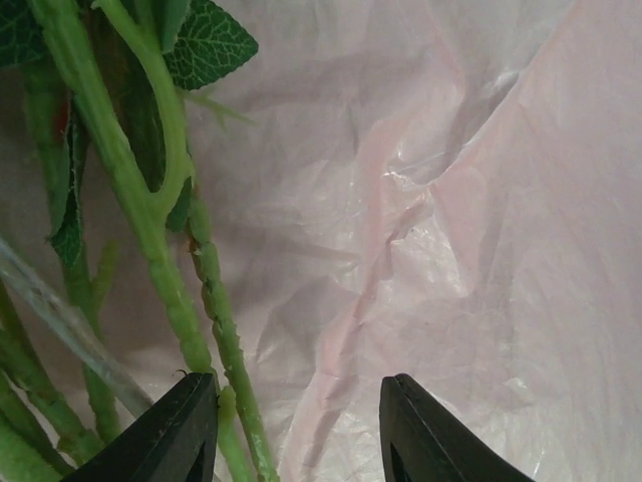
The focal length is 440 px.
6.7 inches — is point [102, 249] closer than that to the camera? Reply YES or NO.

YES

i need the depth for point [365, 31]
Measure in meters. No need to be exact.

~0.13 meters

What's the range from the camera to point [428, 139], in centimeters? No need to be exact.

~14 centimeters

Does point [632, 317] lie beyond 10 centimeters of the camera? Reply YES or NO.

YES

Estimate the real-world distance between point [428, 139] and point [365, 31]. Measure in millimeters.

~38 millimeters

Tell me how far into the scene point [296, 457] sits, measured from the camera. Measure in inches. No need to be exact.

~5 inches

